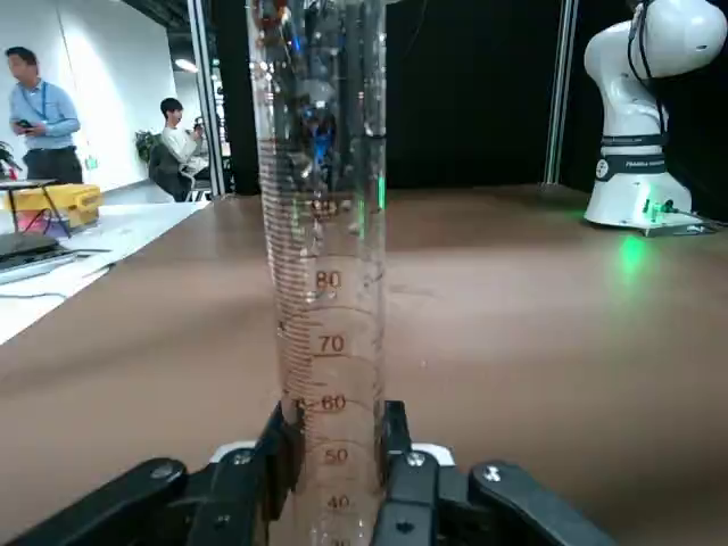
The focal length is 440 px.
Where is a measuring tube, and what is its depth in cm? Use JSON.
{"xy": [316, 50], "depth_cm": 9.2}
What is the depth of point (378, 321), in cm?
11.6
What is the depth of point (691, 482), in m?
0.281
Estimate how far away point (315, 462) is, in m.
0.124
